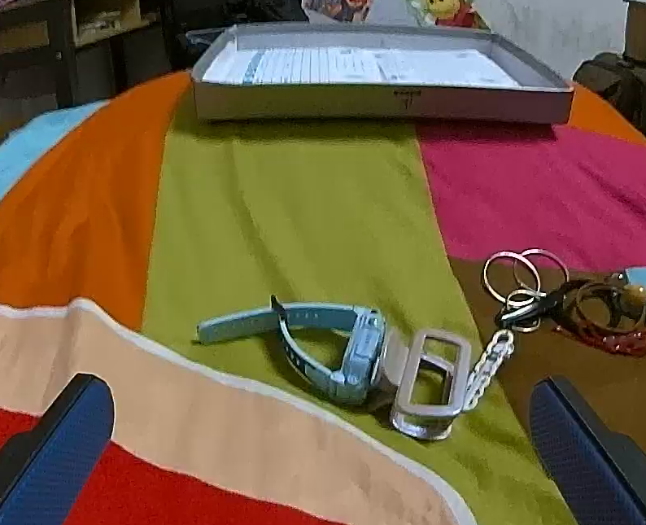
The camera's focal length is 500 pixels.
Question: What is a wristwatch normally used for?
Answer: Telling the time

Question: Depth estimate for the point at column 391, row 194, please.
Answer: Approx. 384 millimeters

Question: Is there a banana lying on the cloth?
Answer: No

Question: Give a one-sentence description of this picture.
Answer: Several small items, including a strapped wrist accessory and some metal rings, lie on a multicoloured cloth in front of a shallow open box, with two gripper fingers at the lower edges.

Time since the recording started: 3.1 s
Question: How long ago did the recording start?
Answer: 3.1 s

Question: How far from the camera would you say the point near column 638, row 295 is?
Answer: Approx. 305 millimeters

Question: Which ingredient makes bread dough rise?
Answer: Yeast

